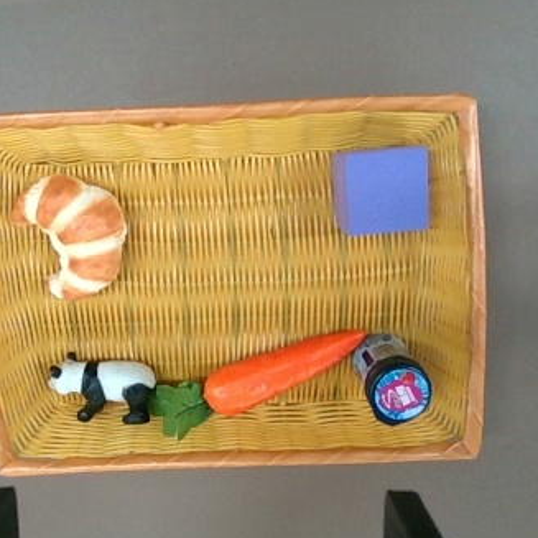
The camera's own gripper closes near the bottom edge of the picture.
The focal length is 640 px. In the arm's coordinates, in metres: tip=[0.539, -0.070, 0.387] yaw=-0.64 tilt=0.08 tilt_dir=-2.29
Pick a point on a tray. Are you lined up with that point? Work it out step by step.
Tray: at (241, 265)
Spot straight below the gripper: (231, 287)
Offset right in the picture ≈ 0.009 m
Offset up in the picture ≈ 0.018 m
Picture right, in the arm's axes = (cos(yaw), sin(yaw)) = (cos(-0.64), sin(-0.64)) = (0.802, -0.597)
Picture up, in the arm's axes = (-sin(yaw), cos(yaw)) = (0.597, 0.802)
Move = offset right · picture right + offset up · picture up = 0.009 · (0.802, -0.597) + 0.018 · (0.597, 0.802) = (0.018, 0.009) m
Target = tip + move = (0.539, -0.070) + (0.018, 0.009) = (0.557, -0.061) m
Distance to move = √(0.018² + 0.009²) = 0.02012 m
Lined up (within 0.02 m)? 0.02012 ≥ 0.02, so no
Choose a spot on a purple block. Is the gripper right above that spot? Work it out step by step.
Purple block: at (379, 183)
Spot straight below the gripper: (231, 287)
Offset right in the picture ≈ 0.112 m
Offset up in the picture ≈ 0.085 m
Picture right, in the arm's axes = (cos(yaw), sin(yaw)) = (cos(-0.64), sin(-0.64)) = (0.802, -0.597)
Picture up, in the arm's axes = (-sin(yaw), cos(yaw)) = (0.597, 0.802)
Move = offset right · picture right + offset up · picture up = 0.112 · (0.802, -0.597) + 0.085 · (0.597, 0.802) = (0.141, 0.001) m
Target = tip + move = (0.539, -0.070) + (0.141, 0.001) = (0.680, -0.069) m
Distance to move = √(0.141² + 0.001²) = 0.141 m
Lined up (within 0.02 m)? 0.141 ≥ 0.02, so no
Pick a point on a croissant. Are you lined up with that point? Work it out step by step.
Croissant: at (79, 216)
Spot straight below the gripper: (231, 287)
Offset right in the picture ≈ -0.113 m
Offset up in the picture ≈ 0.066 m
Picture right, in the arm's axes = (cos(yaw), sin(yaw)) = (cos(-0.64), sin(-0.64)) = (0.802, -0.597)
Picture up, in the arm's axes = (-sin(yaw), cos(yaw)) = (0.597, 0.802)
Move = offset right · picture right + offset up · picture up = -0.113 · (0.802, -0.597) + 0.066 · (0.597, 0.802) = (-0.051, 0.120) m
Target = tip + move = (0.539, -0.070) + (-0.051, 0.120) = (0.488, 0.050) m
Distance to move = √((-0.051)² + 0.120²) = 0.130 m
Lined up (within 0.02 m)? 0.130 ≥ 0.02, so no
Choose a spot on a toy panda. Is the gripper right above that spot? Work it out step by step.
Toy panda: at (101, 380)
Spot straight below the gripper: (231, 287)
Offset right in the picture ≈ -0.108 m
Offset up in the picture ≈ -0.072 m
Picture right, in the arm's axes = (cos(yaw), sin(yaw)) = (cos(-0.64), sin(-0.64)) = (0.802, -0.597)
Picture up, in the arm's axes = (-sin(yaw), cos(yaw)) = (0.597, 0.802)
Move = offset right · picture right + offset up · picture up = -0.108 · (0.802, -0.597) + (-0.072) · (0.597, 0.802) = (-0.130, 0.007) m
Target = tip + move = (0.539, -0.070) + (-0.130, 0.007) = (0.409, -0.063) m
Distance to move = √((-0.130)² + 0.007²) = 0.130 m
Lined up (within 0.02 m)? 0.130 ≥ 0.02, so no
